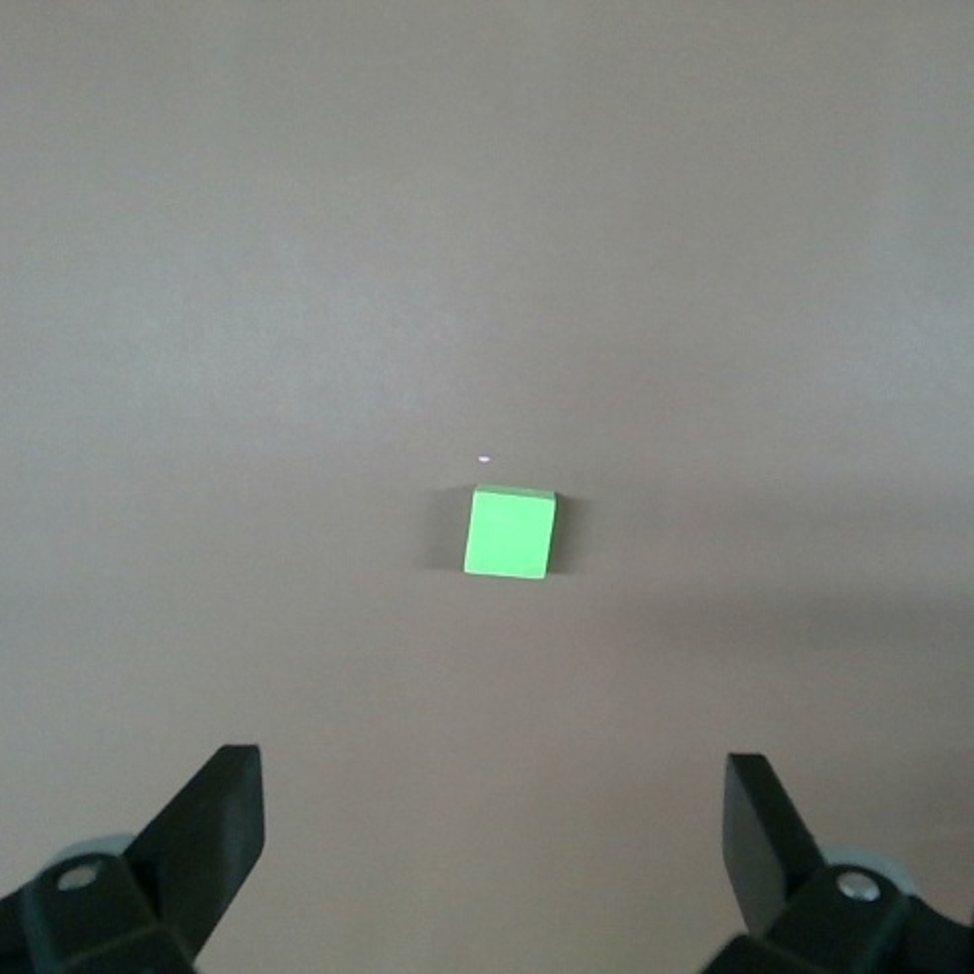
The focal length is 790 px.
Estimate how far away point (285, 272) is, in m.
0.611
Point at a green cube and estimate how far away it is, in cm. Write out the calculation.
Position in the image: (508, 530)
Edge pixels: (505, 576), (515, 490)
Size in pixels = sqrt((515 - 505)**2 + (576 - 490)**2) = 87 px
Actual size ~ 6.4 cm
Depth = focal length * actual size / size in pixels = 790 * 6.4 / 87 = 58.1 cm
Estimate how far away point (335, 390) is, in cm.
62.0
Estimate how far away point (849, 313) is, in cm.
61.6
